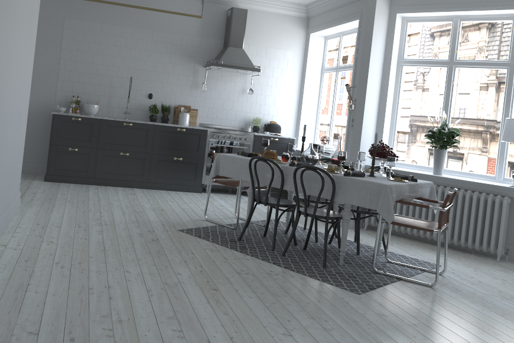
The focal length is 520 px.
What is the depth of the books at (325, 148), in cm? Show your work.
Endpoints: (311, 147), (336, 148)
Real size ~ 39.3 cm
Size in pixels = sqrt((336 - 311)**2 + (148 - 147)**2) = 25 px
Distance from the camera = focal length * real size / size in pixels = 520 * 39.3 / 25 = 817.4 cm
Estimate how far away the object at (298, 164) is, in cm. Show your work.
Endpoints: (289, 163), (309, 163)
Real size ~ 20.8 cm
Size in pixels = 309 - 289 = 20 px
Distance from the camera = focal length * real size / size in pixels = 520 * 20.8 / 20 = 540.8 cm
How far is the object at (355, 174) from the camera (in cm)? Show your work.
Endpoints: (343, 172), (365, 174)
Real size ~ 20.1 cm
Size in pixels = sqrt((365 - 343)**2 + (174 - 172)**2) = 22 px
Distance from the camera = focal length * real size / size in pixels = 520 * 20.1 / 22 = 475.1 cm
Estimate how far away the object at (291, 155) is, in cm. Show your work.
Endpoints: (290, 143), (293, 166)
Real size ~ 24.9 cm
Size in pixels = sqrt((293 - 290)**2 + (166 - 143)**2) = 23 px
Distance from the camera = focal length * real size / size in pixels = 520 * 24.9 / 23 = 563.0 cm
